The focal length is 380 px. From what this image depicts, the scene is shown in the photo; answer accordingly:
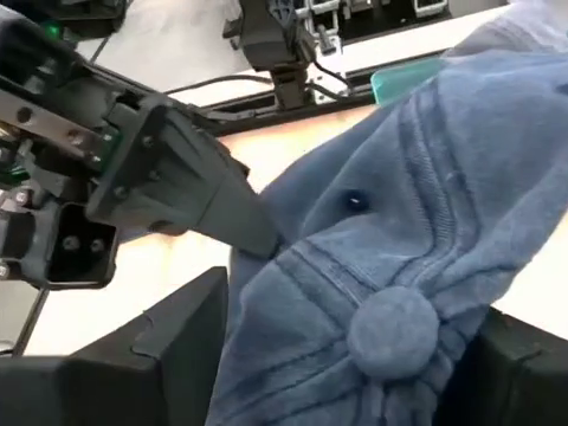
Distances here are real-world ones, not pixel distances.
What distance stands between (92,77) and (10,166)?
4.8cm

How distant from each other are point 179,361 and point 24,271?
0.486 feet

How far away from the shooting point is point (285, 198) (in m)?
0.152

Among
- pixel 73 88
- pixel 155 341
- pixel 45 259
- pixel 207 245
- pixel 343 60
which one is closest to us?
pixel 155 341

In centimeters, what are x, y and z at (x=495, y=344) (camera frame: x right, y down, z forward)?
(3.5, 2.2, 6.4)

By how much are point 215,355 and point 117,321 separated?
418 mm

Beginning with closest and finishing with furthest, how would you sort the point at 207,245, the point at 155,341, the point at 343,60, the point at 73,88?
the point at 155,341
the point at 73,88
the point at 207,245
the point at 343,60

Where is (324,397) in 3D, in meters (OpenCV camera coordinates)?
(0.009, 0.042, 0.086)

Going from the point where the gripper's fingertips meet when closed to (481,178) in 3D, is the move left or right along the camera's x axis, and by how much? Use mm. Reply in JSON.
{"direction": "right", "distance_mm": 40}

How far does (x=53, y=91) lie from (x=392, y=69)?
0.474 metres

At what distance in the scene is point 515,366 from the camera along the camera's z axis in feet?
0.192

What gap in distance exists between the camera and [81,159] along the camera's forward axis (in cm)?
15.1

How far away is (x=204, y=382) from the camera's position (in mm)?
82

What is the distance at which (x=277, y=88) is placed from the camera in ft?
1.920

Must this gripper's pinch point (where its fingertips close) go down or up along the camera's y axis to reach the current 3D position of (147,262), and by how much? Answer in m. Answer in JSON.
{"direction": "down", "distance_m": 0.046}

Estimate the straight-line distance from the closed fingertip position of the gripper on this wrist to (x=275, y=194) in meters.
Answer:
0.055

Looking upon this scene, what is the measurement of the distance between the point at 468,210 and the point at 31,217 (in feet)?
0.586

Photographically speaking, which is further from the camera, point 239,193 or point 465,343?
point 239,193

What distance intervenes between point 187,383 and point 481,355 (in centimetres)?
5.3

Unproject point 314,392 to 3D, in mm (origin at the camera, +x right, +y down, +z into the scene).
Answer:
(7, 41, 87)

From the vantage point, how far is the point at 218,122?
0.614m

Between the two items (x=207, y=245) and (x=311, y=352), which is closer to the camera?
(x=311, y=352)

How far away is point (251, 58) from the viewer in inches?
21.20

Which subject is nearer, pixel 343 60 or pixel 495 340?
pixel 495 340

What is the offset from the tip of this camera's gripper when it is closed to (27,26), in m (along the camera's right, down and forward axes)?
(-0.085, -0.077, 0.005)

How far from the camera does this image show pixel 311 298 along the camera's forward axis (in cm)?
9.3

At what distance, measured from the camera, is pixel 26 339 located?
1.540ft
